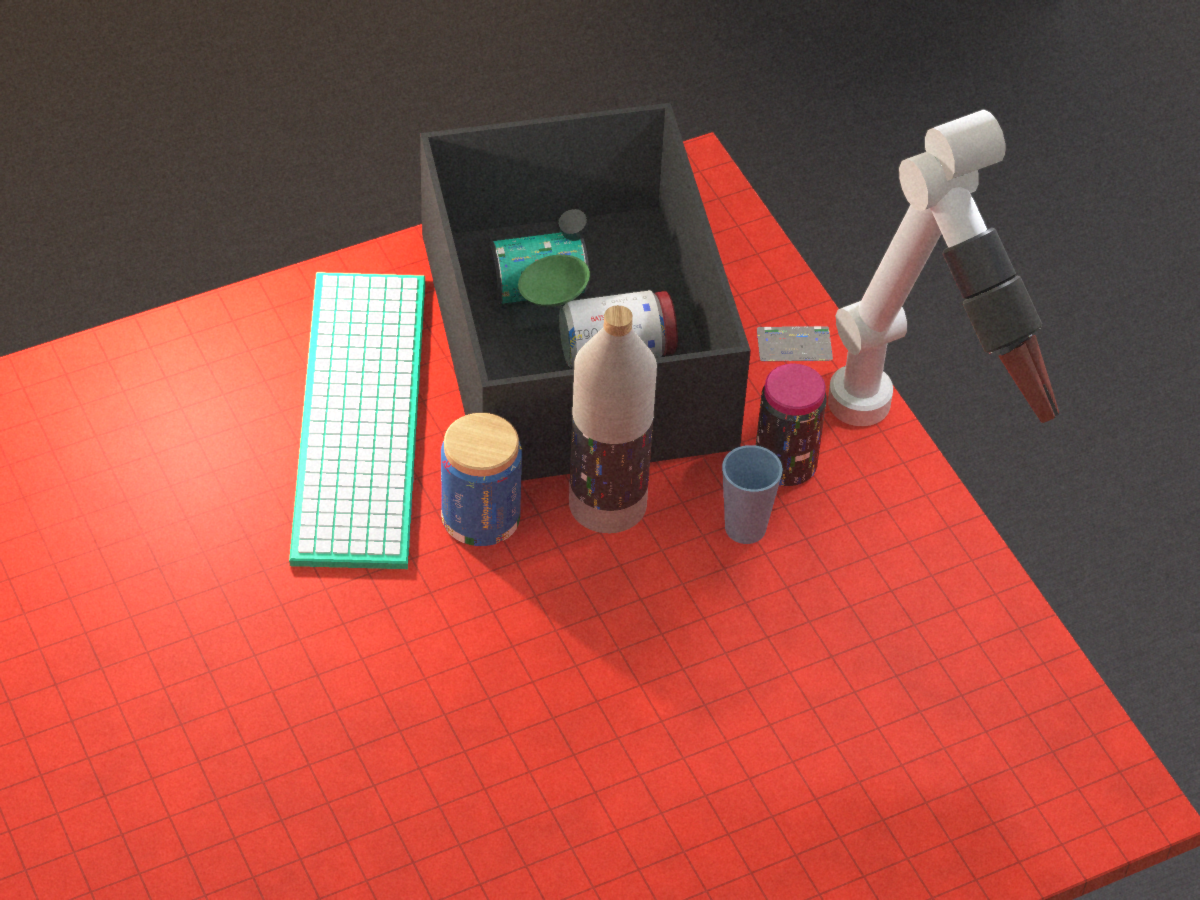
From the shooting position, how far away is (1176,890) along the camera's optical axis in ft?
12.717

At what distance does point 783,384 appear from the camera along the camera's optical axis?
327.5 centimetres

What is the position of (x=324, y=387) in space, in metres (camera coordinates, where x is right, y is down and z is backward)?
(-0.317, -0.072, -3.410)

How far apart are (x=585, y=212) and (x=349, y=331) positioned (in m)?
0.345

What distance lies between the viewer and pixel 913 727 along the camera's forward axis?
10.348ft

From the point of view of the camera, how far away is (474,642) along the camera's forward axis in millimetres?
3206

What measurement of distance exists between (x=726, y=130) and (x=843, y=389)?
1.425 metres

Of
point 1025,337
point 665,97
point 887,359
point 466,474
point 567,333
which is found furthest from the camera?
point 665,97

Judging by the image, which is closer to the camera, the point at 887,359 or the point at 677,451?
the point at 677,451

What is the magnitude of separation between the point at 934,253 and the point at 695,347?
1201mm

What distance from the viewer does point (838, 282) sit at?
14.948 ft

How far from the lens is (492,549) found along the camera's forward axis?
10.790ft

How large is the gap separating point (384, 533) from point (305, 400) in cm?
21.6

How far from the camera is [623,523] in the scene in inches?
129.95

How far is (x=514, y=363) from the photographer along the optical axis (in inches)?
136.32

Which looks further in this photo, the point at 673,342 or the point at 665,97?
the point at 665,97

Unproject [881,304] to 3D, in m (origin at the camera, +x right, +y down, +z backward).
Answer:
(0.309, -0.160, -3.256)
